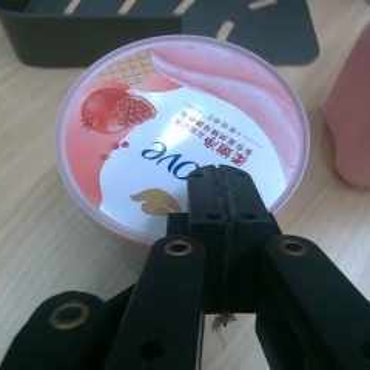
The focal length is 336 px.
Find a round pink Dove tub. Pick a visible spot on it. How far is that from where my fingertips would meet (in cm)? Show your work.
Where the fingertips would meet: at (213, 208), depth ≈ 11.4 cm
Round pink Dove tub: at (165, 114), depth ≈ 12.3 cm
Forward = object depth - fingertip depth = 12.3 - 11.4 = 0.9 cm
Right of the fingertips ≈ -1.7 cm
Down from the fingertips ≈ -3.3 cm
Distance = sqrt(forward^2 + right^2 + down^2) = sqrt(0.9^2 + (-1.7)^2 + (-3.3)^2) = 3.8 cm
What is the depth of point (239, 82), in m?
0.13
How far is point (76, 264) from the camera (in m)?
0.17
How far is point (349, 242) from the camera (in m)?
0.18
